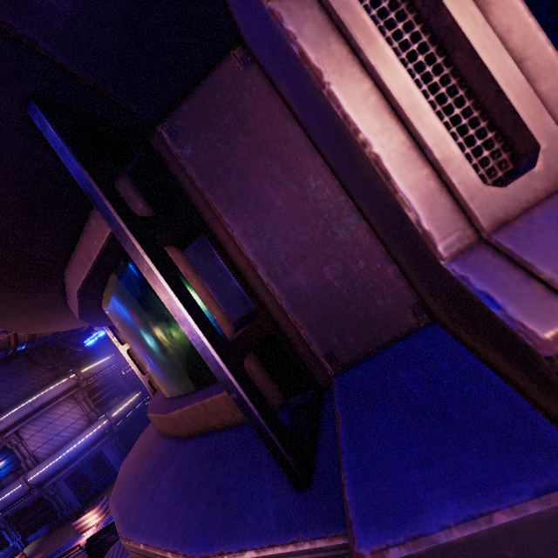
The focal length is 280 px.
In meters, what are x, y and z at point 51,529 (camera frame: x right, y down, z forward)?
(-17.33, 19.05, 21.20)

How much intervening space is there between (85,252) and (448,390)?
6.22 feet

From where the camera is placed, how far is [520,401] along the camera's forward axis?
2.10ft

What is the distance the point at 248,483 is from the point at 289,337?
0.61 metres

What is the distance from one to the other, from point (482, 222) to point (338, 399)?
0.72m

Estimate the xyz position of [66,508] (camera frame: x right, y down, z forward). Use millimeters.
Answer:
(-15801, 17099, 20766)

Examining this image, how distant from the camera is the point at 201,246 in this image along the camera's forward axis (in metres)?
1.23

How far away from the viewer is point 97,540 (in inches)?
517

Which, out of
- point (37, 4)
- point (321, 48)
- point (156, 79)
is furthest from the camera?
point (156, 79)

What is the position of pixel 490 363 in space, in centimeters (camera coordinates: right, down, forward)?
(55, 22, 73)

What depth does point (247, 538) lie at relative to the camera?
96 cm

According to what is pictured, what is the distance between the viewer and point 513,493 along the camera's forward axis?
53cm

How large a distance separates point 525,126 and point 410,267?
1.35ft

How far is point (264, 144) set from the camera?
3.35 feet

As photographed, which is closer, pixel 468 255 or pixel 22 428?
pixel 468 255

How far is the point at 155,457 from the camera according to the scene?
2072 mm

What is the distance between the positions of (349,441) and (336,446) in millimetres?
195

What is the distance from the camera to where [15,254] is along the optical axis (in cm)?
152

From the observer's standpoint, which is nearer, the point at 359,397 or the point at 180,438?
the point at 359,397

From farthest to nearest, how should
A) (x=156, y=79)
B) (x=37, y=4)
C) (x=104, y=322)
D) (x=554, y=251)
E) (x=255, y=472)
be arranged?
1. (x=104, y=322)
2. (x=255, y=472)
3. (x=156, y=79)
4. (x=37, y=4)
5. (x=554, y=251)

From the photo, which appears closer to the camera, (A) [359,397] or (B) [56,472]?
(A) [359,397]

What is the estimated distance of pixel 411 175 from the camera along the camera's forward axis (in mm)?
583

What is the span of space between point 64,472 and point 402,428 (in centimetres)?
2920
